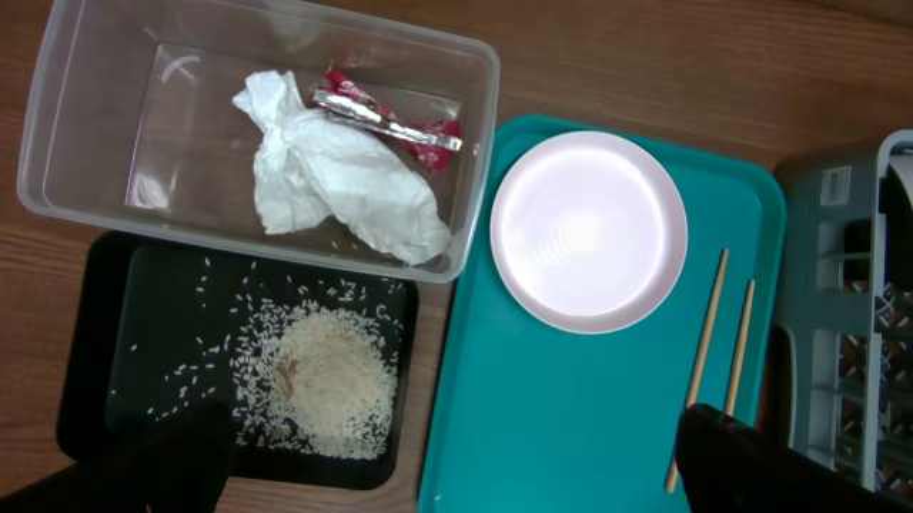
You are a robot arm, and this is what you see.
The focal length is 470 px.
How deep is the black tray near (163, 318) relative to the fingertips, in the gripper's pointing direction? Answer in meters. Leave out the unit.

0.27

How far ahead of the fingertips, in the direction they point, is the plate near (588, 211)? Answer in meters. Leave out the unit.

0.35

is the plate left of the jaws
Write 1 for yes and 0 for no.

0

